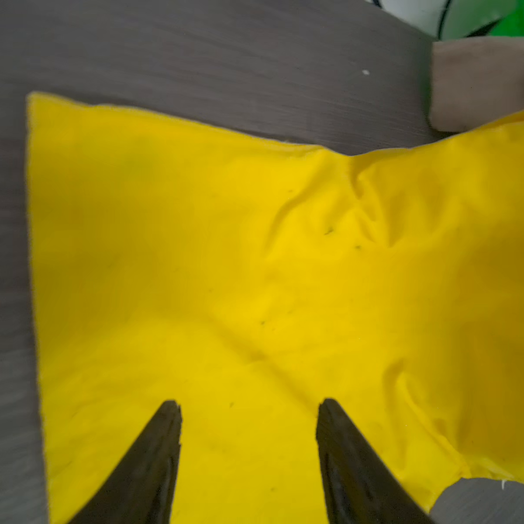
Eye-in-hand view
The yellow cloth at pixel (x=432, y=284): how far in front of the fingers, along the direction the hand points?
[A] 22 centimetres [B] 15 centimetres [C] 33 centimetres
[B]

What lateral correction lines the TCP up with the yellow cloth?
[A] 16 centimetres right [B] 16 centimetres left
[A]

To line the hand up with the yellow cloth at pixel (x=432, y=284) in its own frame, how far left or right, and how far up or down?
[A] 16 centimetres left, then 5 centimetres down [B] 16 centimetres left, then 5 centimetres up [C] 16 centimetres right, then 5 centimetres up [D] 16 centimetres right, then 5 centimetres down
[D]

